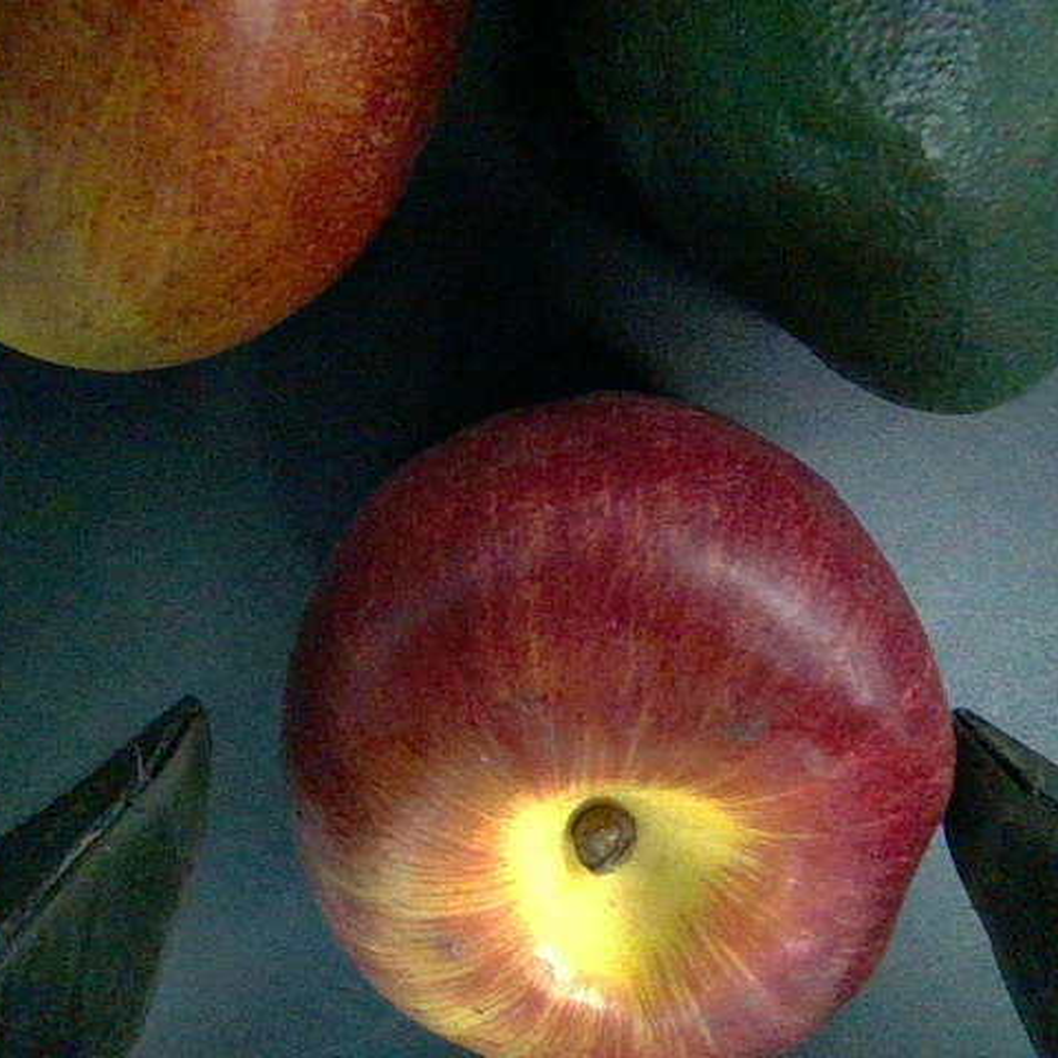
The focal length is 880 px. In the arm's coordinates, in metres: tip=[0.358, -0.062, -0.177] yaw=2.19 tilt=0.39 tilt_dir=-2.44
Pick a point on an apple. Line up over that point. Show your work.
Apple: at (620, 715)
Spot straight below the gripper: (567, 736)
Error right in the image ≈ 0.003 m
Error up in the image ≈ 0.010 m
Image right, in the arm's axes = (cos(yaw), sin(yaw)) = (cos(2.19), sin(2.19)) = (-0.580, 0.814)
Image up, in the arm's axes = (-sin(yaw), cos(yaw)) = (-0.814, -0.580)
Move = error right × image right + error up × image up = 0.003 × (-0.580, 0.814) + 0.010 × (-0.814, -0.580) = (-0.010, -0.003) m
New position = tip + move = (0.358, -0.062) + (-0.010, -0.003) = (0.348, -0.065) m
Distance to move = √((-0.010)² + (-0.003)²) = 0.010 m
Lined up to begin with (within 0.02 m)? 0.010 < 0.02, so yes
